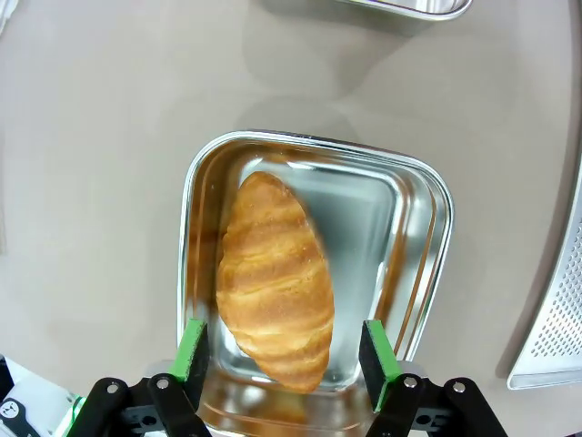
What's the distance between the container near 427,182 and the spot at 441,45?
around 97 millimeters
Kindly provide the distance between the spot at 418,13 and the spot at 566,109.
around 150 millimeters
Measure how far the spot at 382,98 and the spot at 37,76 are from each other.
around 258 millimeters
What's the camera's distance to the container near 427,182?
around 148 millimeters
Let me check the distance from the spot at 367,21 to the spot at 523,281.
around 215 millimeters
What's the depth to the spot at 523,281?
around 207 millimeters
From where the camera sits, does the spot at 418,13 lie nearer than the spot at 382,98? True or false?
true
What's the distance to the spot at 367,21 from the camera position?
around 168 millimeters
